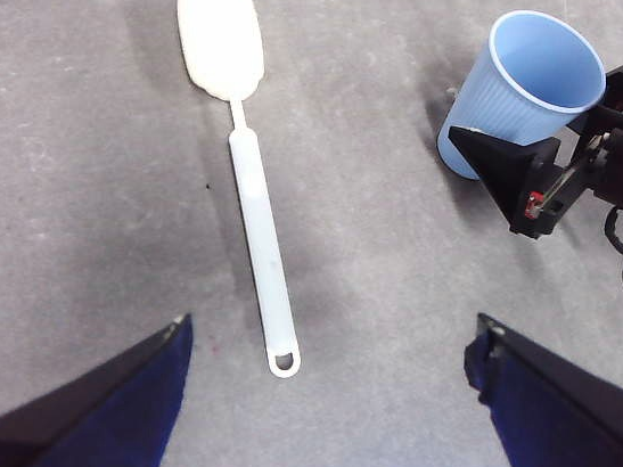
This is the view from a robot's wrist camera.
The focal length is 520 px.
**Question:** What would it take, sideways and vertically, for the arm to point at the cup at (x=535, y=74)? Measure in m.
**Answer:** 0.149 m to the right / 0.044 m up

**Question:** What depth does the camera see the cup at (x=535, y=74) at? Measure in m.
**Answer:** 0.381 m

